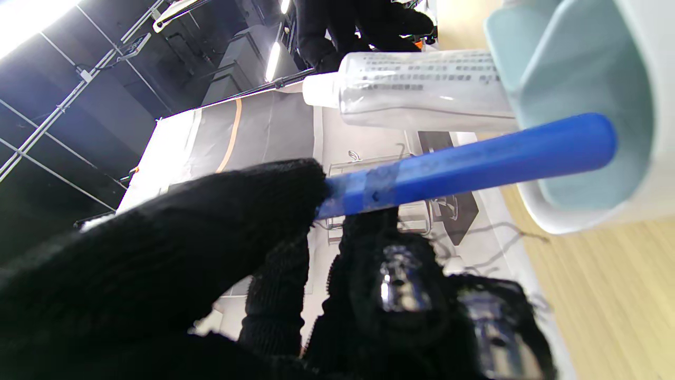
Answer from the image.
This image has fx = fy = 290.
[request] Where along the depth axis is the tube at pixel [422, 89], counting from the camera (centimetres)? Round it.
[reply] 12 cm
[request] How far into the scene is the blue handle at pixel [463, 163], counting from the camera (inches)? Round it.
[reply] 3 in
